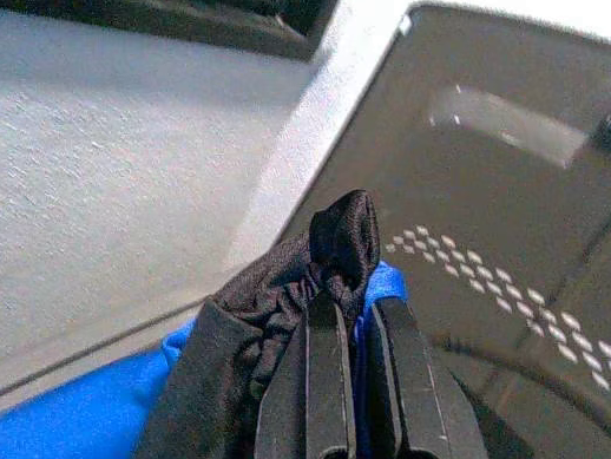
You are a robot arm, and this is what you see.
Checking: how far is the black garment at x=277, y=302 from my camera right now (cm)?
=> 11.4 cm.
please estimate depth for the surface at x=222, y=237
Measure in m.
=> 0.578 m.
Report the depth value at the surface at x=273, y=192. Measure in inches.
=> 23.3 in.
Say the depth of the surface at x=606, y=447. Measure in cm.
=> 28.8 cm.
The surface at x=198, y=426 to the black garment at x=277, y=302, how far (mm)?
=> 32 mm.
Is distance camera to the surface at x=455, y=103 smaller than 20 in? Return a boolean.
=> True
